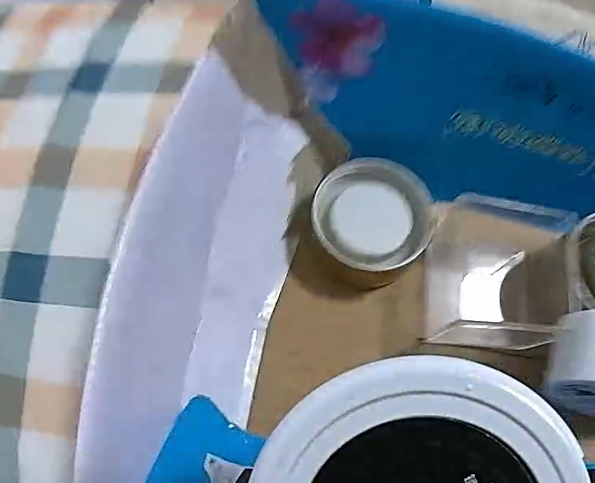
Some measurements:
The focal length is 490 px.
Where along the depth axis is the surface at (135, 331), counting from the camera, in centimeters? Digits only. 16.1
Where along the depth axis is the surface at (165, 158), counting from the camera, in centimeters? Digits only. 17.0
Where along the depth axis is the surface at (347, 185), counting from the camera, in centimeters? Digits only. 25.3
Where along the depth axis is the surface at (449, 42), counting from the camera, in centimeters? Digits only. 20.9
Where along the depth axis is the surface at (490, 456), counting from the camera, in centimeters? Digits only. 8.4
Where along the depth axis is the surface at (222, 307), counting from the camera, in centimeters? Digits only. 22.8
